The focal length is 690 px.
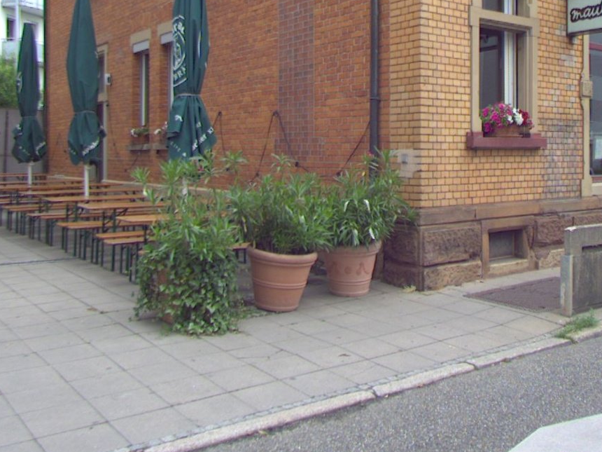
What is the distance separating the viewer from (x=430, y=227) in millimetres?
7601

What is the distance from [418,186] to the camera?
763cm

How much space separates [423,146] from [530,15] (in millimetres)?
2469

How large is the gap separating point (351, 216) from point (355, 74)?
2114 millimetres

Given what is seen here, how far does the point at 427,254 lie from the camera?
7564mm

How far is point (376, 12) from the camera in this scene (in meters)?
7.87

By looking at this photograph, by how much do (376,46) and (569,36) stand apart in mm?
2976

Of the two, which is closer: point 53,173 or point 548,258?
point 548,258

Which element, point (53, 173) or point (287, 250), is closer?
point (287, 250)

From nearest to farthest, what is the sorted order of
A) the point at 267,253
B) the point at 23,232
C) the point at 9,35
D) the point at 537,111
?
1. the point at 267,253
2. the point at 537,111
3. the point at 23,232
4. the point at 9,35

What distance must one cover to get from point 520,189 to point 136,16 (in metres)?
9.01

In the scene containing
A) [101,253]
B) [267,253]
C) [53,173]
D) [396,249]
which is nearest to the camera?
[267,253]

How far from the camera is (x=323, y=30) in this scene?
29.3 feet

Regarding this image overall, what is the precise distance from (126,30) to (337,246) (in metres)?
9.34

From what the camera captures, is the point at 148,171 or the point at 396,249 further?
the point at 396,249

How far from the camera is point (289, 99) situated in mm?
9653

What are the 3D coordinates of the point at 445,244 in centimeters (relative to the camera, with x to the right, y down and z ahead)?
(163, 20, 772)

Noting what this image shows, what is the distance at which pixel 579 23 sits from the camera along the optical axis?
28.7 feet

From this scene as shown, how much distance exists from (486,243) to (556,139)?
190 centimetres

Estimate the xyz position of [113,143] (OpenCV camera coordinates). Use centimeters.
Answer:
(-410, -176, 1557)

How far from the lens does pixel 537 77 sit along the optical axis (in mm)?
8539

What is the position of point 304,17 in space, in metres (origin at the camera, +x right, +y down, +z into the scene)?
(0.05, -2.72, 9.25)

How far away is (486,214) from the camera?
810 centimetres
